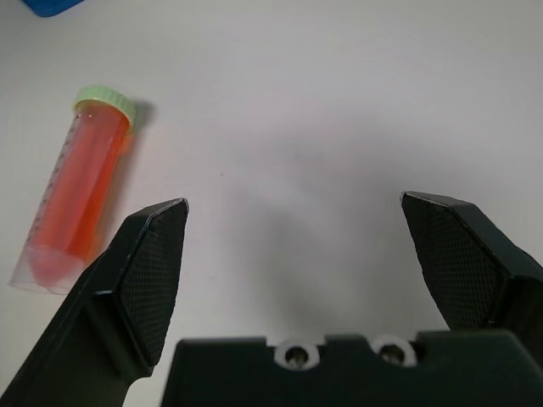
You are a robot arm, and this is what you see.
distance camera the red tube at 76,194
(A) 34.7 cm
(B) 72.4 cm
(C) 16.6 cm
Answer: C
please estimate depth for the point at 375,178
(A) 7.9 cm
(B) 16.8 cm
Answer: B
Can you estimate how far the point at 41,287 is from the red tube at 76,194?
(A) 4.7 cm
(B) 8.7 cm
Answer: A
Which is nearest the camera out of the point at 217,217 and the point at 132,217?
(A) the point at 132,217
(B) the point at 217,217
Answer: A
